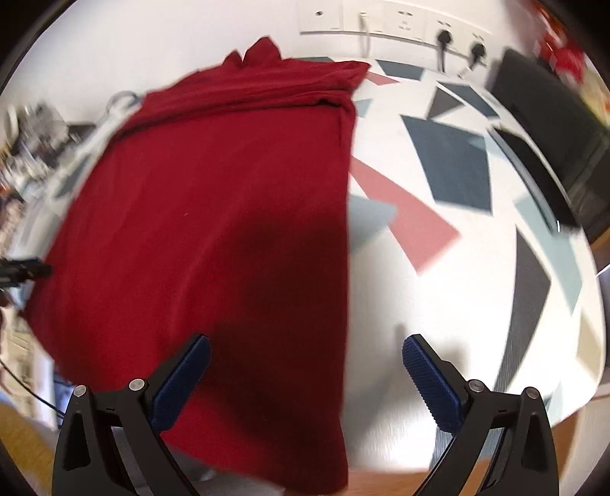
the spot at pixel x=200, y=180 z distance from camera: 0.180 m
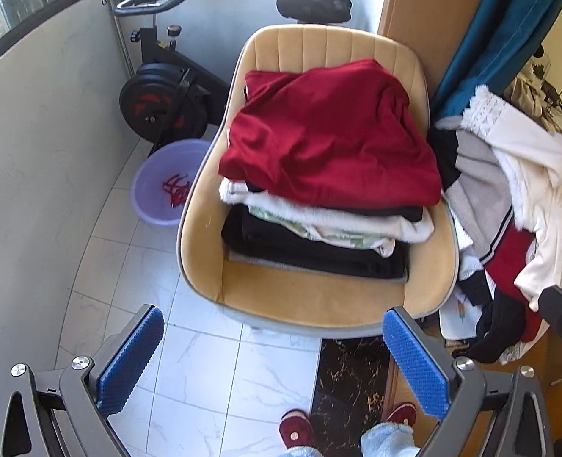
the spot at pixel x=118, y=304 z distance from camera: 0.958 m
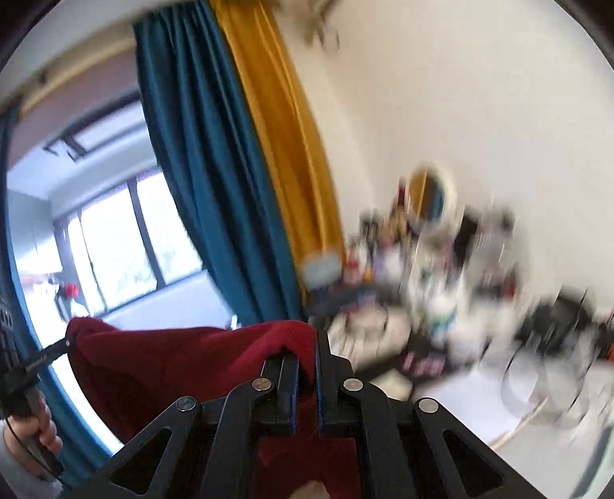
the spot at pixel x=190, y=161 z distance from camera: 0.727 m
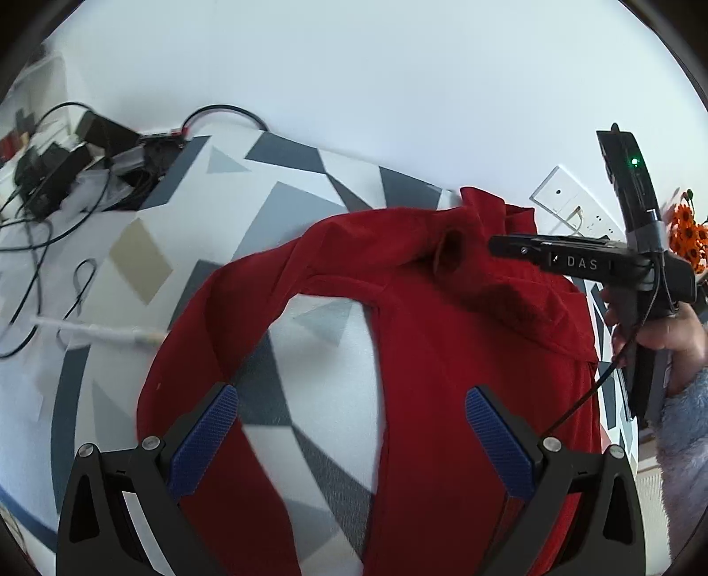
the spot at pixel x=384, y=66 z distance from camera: 0.257 m
